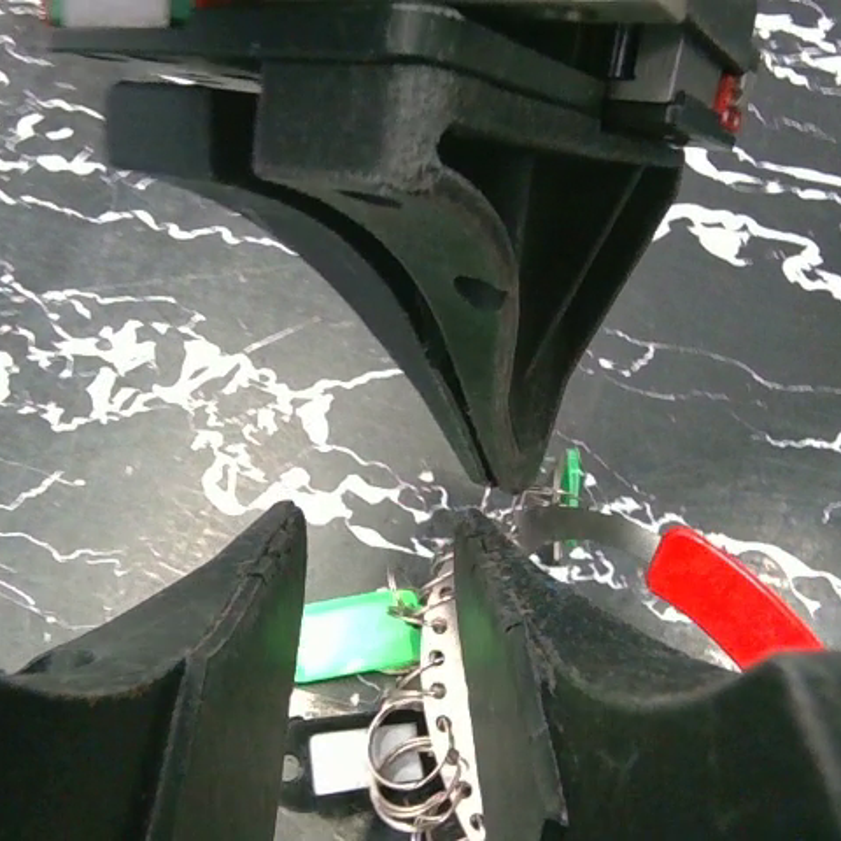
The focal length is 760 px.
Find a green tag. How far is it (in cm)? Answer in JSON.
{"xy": [358, 640], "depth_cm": 21.5}
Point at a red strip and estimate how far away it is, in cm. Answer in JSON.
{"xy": [699, 579], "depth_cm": 17.0}
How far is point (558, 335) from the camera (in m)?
0.160
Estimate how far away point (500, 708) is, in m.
0.085
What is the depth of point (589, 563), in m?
0.226
